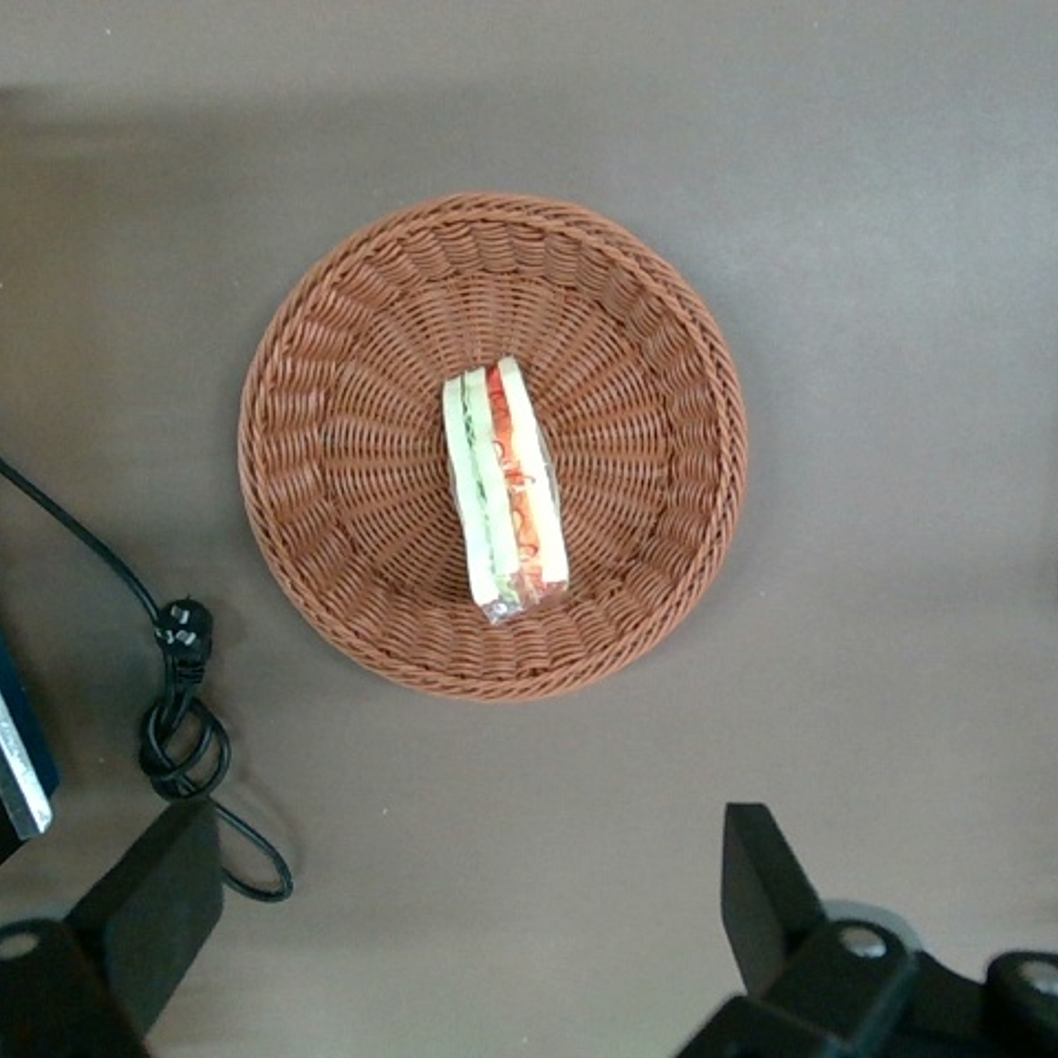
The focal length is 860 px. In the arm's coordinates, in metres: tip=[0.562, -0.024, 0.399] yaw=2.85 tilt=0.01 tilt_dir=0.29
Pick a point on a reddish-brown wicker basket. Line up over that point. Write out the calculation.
Reddish-brown wicker basket: at (329, 508)
Spot straight below the gripper: (523, 548)
Offset right in the image ≈ -0.125 m
Offset up in the image ≈ 0.009 m
Image right, in the arm's axes = (cos(yaw), sin(yaw)) = (cos(2.85), sin(2.85)) = (-0.958, 0.287)
Image up, in the arm's axes = (-sin(yaw), cos(yaw)) = (-0.287, -0.958)
Move = offset right · image right + offset up · image up = -0.125 · (-0.958, 0.287) + 0.009 · (-0.287, -0.958) = (0.117, -0.044) m
New position = tip + move = (0.562, -0.024) + (0.117, -0.044) = (0.679, -0.068) m
Distance to move = √(0.117² + (-0.044)²) = 0.125 m
Lined up to begin with (within 0.02 m)? 0.125 ≥ 0.02, so no
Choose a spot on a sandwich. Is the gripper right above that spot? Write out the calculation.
Sandwich: at (505, 492)
Spot straight below the gripper: (523, 548)
Offset right in the image ≈ -0.009 m
Offset up in the image ≈ 0.027 m
Image right, in the arm's axes = (cos(yaw), sin(yaw)) = (cos(2.85), sin(2.85)) = (-0.958, 0.287)
Image up, in the arm's axes = (-sin(yaw), cos(yaw)) = (-0.287, -0.958)
Move = offset right · image right + offset up · image up = -0.009 · (-0.958, 0.287) + 0.027 · (-0.287, -0.958) = (0.001, -0.028) m
New position = tip + move = (0.562, -0.024) + (0.001, -0.028) = (0.563, -0.052) m
Distance to move = √(0.001² + (-0.028)²) = 0.028 m
Lined up (within 0.02 m)? 0.028 ≥ 0.02, so no
